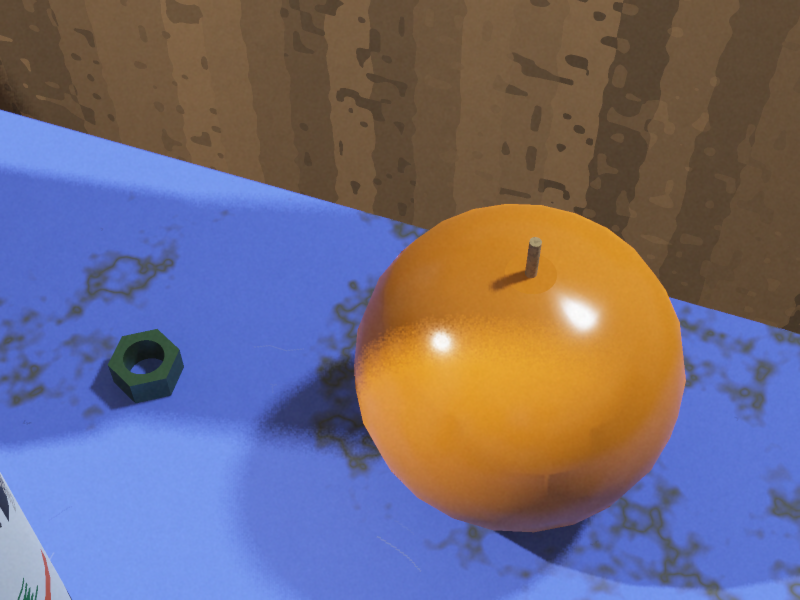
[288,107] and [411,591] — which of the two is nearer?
[411,591]

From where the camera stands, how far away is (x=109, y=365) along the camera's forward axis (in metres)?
0.300

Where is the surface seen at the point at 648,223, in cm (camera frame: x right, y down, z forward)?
(16.2, -5.0, 76.7)

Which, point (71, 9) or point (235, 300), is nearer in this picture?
point (235, 300)

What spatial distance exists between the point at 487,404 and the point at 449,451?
14 mm

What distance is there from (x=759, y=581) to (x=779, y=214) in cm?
48.4

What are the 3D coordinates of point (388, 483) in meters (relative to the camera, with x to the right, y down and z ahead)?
(-0.003, 0.045, 0.290)

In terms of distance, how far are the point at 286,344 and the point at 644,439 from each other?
10.9 cm

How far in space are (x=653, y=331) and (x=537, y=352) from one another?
0.028 meters

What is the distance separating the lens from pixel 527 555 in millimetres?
278

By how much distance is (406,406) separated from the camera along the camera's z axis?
9.59 inches

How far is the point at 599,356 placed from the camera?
0.773 feet

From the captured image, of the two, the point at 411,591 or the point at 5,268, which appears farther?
the point at 5,268

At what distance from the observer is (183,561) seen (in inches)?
10.93

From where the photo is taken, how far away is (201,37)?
0.781m

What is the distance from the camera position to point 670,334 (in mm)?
249

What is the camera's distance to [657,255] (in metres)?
0.787

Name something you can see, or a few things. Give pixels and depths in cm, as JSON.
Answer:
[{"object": "nut", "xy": [138, 352], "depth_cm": 30.8}]
